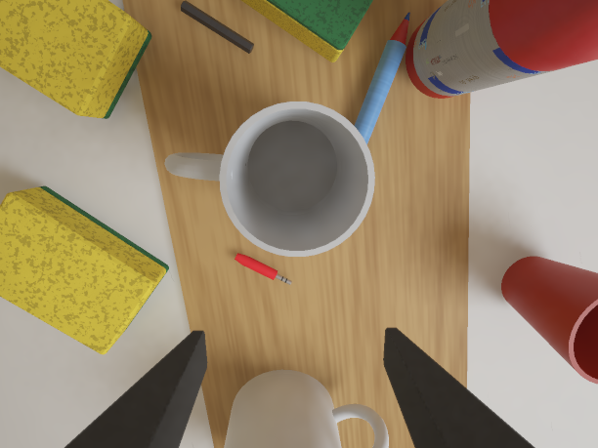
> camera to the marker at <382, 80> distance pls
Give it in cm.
23.3 cm, roughly.
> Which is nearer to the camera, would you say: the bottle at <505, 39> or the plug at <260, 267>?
Going with the bottle.
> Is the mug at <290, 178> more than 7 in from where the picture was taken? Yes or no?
yes
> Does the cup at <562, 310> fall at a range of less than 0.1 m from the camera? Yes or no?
no
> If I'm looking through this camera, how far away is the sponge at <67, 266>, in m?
I'd estimate 0.233 m.
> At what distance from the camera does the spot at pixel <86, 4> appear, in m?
Roughly 0.196 m.
